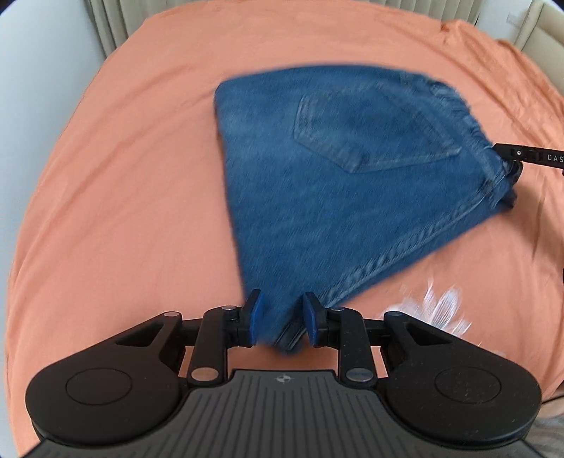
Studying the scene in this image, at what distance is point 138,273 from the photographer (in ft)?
0.60

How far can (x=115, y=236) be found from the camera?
0.639 ft

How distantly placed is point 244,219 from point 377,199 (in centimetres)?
9.6

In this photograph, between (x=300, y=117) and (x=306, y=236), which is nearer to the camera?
(x=306, y=236)

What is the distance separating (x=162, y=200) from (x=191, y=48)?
0.36 metres

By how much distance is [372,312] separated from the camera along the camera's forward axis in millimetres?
165

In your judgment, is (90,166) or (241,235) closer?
(241,235)

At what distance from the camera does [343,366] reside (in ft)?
0.21

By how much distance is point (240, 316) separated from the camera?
10.6 cm

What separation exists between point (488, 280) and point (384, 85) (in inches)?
9.29

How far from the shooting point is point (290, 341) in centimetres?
14.3

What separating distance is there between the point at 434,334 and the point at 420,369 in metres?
0.03

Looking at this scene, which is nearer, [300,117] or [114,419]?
[114,419]

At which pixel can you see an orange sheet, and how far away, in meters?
(123, 176), 0.223 meters

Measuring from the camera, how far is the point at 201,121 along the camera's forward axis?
0.855ft

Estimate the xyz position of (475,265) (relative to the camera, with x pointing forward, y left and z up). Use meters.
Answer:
(0.193, -0.180, -0.024)

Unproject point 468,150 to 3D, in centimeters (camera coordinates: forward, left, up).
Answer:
(20.5, -19.0, 9.0)

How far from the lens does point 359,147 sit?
0.20 meters
